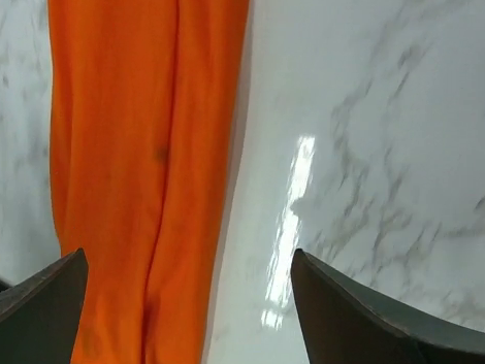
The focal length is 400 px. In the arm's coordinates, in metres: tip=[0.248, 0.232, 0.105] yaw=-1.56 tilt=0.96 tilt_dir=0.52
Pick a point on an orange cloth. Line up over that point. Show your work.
Orange cloth: at (148, 28)
Spot straight below the gripper: (284, 232)
Gap right in the picture ≈ -0.084 m
Gap up in the picture ≈ 0.124 m
Picture right, in the arm's axes = (cos(yaw), sin(yaw)) = (cos(-1.56), sin(-1.56)) = (0.011, -1.000)
Picture up, in the arm's axes = (-sin(yaw), cos(yaw)) = (1.000, 0.011)
Move = gap right × picture right + gap up × picture up = -0.084 × (0.011, -1.000) + 0.124 × (1.000, 0.011) = (0.123, 0.085) m
New position = tip + move = (0.248, 0.232) + (0.123, 0.085) = (0.371, 0.317) m
Distance to move = √(0.123² + 0.085²) = 0.150 m
Already lined up (within 0.02 m)? 0.150 ≥ 0.02, so no
